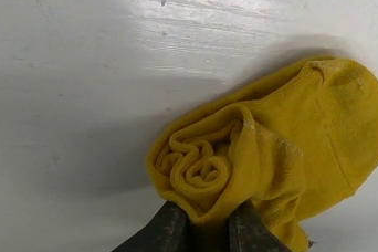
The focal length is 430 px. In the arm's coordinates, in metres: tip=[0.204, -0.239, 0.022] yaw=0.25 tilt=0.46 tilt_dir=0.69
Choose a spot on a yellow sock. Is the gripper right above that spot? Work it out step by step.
Yellow sock: at (314, 136)
Spot straight below the gripper: (196, 173)
Offset right in the picture ≈ 0.041 m
Offset up in the picture ≈ 0.012 m
Picture right, in the arm's axes = (cos(yaw), sin(yaw)) = (cos(0.25), sin(0.25)) = (0.969, 0.247)
Picture up, in the arm's axes = (-sin(yaw), cos(yaw)) = (-0.247, 0.969)
Move = offset right * picture right + offset up * picture up = 0.041 * (0.969, 0.247) + 0.012 * (-0.247, 0.969) = (0.037, 0.022) m
Goal = tip + move = (0.204, -0.239) + (0.037, 0.022) = (0.241, -0.217) m
Distance to move = sqrt(0.037^2 + 0.022^2) = 0.043 m
Lined up (within 0.02 m)? 0.043 >= 0.02, so no
